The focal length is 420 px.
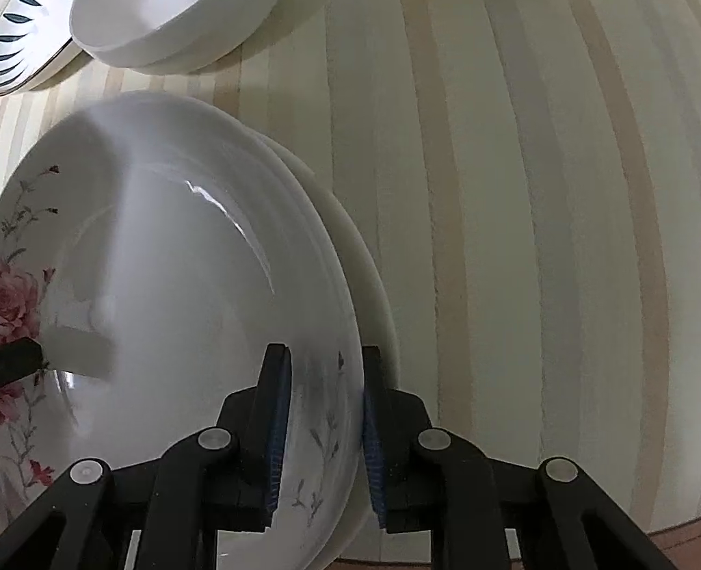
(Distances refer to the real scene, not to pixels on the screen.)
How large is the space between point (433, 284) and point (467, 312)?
0.017 metres

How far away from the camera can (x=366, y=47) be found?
0.581ft

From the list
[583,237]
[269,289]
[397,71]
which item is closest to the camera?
[269,289]

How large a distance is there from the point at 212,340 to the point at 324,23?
0.525 feet

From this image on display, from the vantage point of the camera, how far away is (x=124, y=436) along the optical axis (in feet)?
0.481

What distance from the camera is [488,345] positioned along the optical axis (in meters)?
0.159

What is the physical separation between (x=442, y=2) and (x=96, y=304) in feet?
0.698

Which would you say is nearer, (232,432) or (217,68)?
(232,432)

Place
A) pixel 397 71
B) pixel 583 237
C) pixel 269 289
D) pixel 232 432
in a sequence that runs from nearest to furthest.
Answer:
pixel 232 432
pixel 269 289
pixel 583 237
pixel 397 71

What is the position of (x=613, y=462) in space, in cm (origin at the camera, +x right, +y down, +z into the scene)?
(11.2, 7.7, 14.3)

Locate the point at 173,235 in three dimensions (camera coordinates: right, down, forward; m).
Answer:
(-0.065, -0.018, 0.145)

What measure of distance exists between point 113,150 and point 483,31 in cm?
17.2

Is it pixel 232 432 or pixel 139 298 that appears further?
pixel 139 298

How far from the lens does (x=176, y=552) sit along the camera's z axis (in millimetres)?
48

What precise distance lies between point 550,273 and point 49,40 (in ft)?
1.256

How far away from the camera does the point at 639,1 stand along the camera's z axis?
0.148 m

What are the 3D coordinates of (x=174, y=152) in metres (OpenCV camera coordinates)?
(-0.062, -0.046, 0.136)

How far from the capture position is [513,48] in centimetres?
16.3

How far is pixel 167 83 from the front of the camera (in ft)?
0.657

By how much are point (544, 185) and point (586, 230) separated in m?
0.026

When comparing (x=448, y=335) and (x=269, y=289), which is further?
(x=448, y=335)

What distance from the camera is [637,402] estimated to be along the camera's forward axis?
0.144m

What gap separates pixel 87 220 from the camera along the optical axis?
0.155 metres
